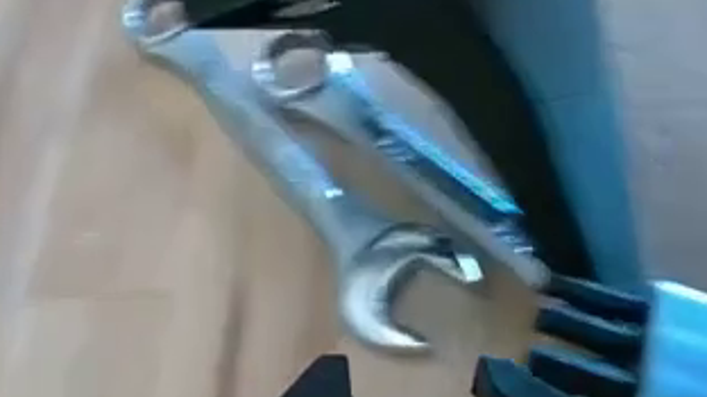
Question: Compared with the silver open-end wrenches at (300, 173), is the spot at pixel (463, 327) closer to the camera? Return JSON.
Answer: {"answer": true}

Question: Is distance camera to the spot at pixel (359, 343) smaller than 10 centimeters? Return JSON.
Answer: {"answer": false}

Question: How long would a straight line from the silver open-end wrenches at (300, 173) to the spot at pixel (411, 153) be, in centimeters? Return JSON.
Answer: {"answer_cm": 2.8}

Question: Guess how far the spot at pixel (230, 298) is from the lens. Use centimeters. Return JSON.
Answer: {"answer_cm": 16.8}

